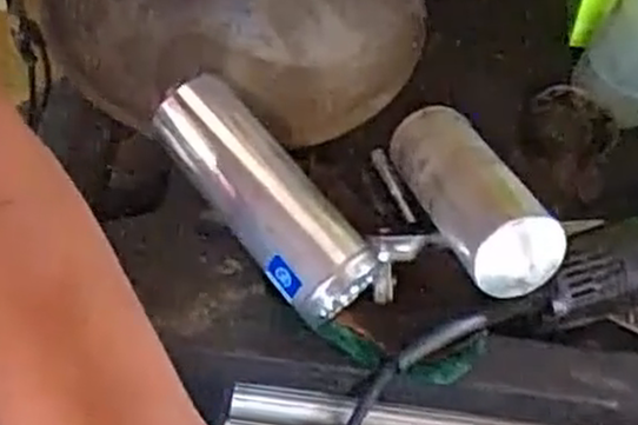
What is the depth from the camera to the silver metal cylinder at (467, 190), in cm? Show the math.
Edges: (415, 111), (540, 287)
Actual size parallel to the image plane ≈ 14.0 cm
Size in pixels = √((540 − 415)² + (287 − 111)²) = 216 px
Focal length ≈ 880 px
Distance = focal length × actual size / size in pixels = 880 × 14.0 / 216 = 57.0 cm
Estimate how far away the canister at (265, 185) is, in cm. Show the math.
Edges: (168, 92), (353, 302)
Actual size parallel to the image plane ≈ 18.0 cm
Size in pixels = √((353 − 168)² + (302 − 92)²) = 280 px
Distance = focal length × actual size / size in pixels = 880 × 18.0 / 280 = 56.6 cm
